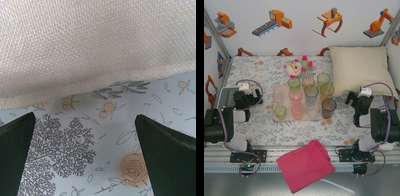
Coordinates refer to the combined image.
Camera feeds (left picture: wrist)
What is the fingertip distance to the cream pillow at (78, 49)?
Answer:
2.9 in
